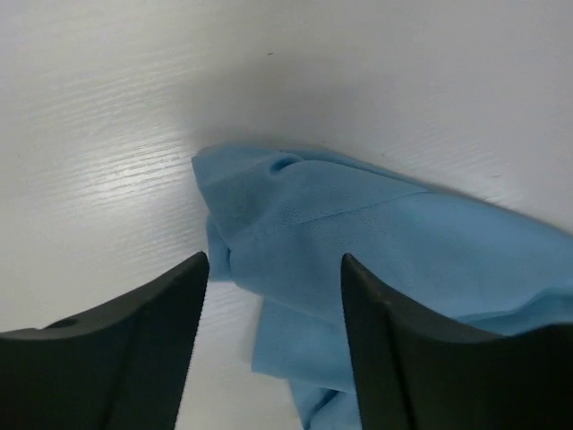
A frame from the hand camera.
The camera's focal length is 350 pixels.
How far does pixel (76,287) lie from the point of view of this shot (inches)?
It's 8.5 inches away.
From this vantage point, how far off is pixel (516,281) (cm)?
The depth is 22.7 centimetres.
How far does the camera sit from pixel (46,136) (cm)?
Roughly 18.5 centimetres.
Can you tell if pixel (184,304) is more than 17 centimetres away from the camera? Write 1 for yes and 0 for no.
0
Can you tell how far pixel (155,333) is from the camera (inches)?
It's 3.5 inches away.
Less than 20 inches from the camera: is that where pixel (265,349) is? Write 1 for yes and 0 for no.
1
